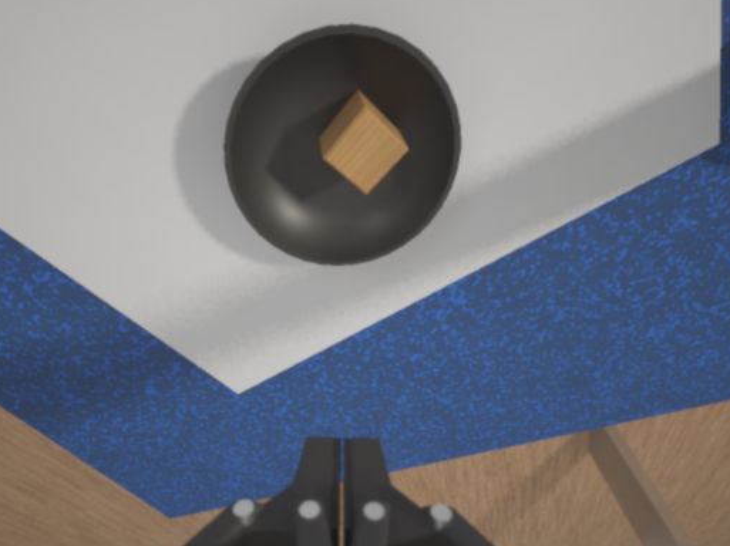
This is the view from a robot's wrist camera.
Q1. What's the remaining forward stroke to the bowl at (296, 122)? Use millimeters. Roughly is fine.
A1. 125

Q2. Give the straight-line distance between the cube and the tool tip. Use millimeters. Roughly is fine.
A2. 131

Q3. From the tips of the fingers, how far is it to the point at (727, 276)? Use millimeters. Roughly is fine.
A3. 328

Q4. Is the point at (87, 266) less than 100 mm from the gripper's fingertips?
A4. No

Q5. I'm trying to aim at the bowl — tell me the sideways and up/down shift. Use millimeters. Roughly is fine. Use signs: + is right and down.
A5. [-23, -88]

